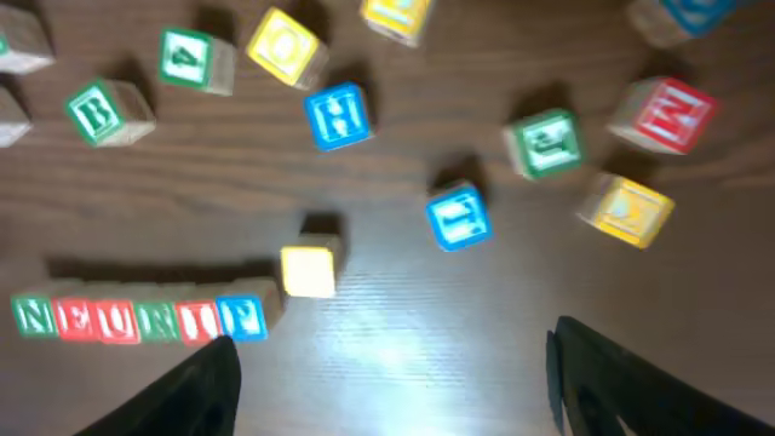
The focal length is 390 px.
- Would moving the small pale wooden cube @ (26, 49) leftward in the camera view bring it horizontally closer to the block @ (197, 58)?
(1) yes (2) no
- (2) no
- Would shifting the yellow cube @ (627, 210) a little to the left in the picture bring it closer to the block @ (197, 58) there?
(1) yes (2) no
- (1) yes
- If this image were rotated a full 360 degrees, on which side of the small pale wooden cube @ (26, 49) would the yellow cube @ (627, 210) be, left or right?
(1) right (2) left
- (1) right
